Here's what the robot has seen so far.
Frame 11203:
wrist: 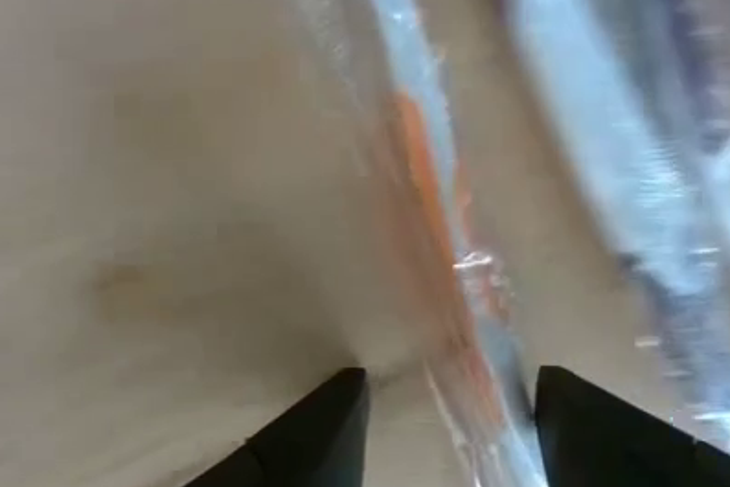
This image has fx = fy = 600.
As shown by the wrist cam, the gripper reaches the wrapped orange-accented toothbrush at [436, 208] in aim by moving up.
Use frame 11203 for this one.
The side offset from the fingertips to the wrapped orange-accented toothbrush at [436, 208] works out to 0.5 cm to the left.
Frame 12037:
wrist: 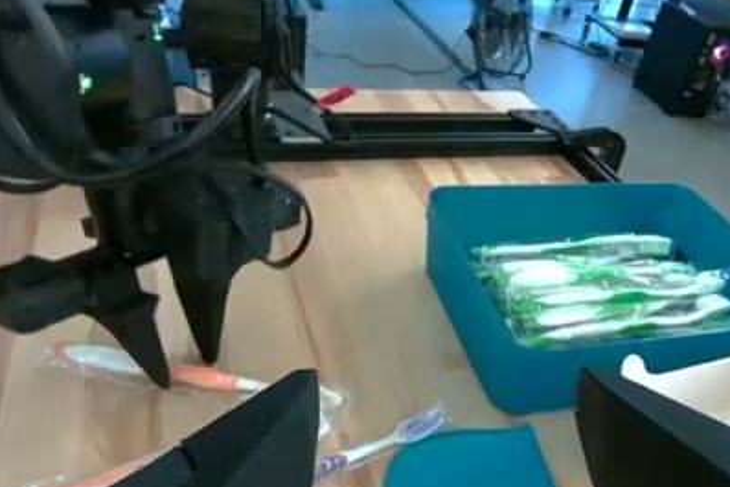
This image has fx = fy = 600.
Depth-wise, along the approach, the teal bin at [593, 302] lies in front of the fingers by 31.9 cm.
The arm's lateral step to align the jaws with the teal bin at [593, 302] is 12.8 cm to the right.
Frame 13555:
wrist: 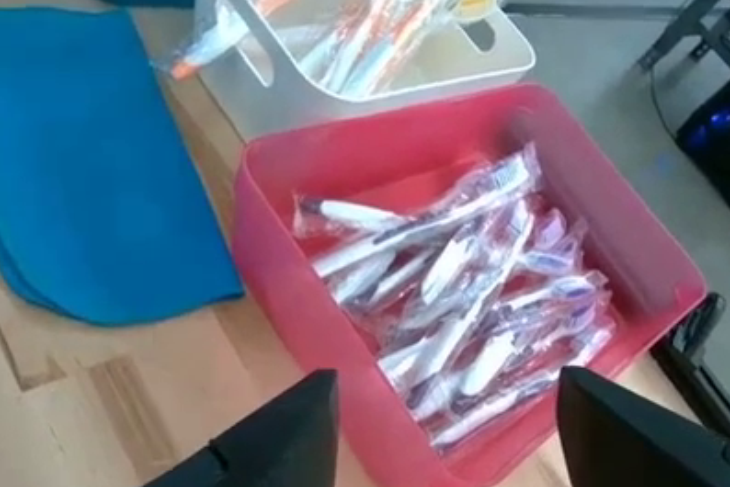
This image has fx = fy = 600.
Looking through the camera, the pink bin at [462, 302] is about 33.0 cm away.
